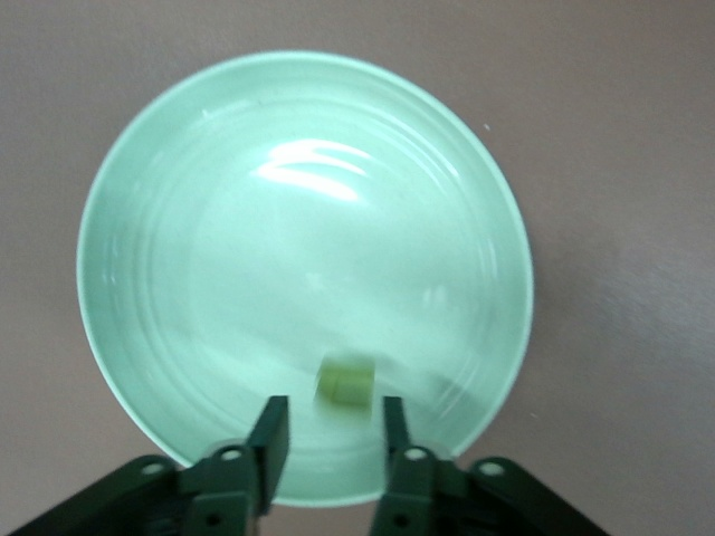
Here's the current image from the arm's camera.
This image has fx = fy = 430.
Is the point seen at (344, 385) less than 4 in away from where the picture was taken? Reply YES or NO. -> NO.
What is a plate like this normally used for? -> It is normally used for serving or eating food.
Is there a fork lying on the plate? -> No, there isn't.
Depth of point (587, 511) from the viewer? -> Approx. 8.5 in.
How far away does the green plate seen at (168, 201) sit from the point where this was shot? -> Approx. 8.0 in.
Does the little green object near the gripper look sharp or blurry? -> It looks blurry, as if it or the camera was moving.
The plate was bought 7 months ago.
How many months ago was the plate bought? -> The plate was bought 7 months ago.
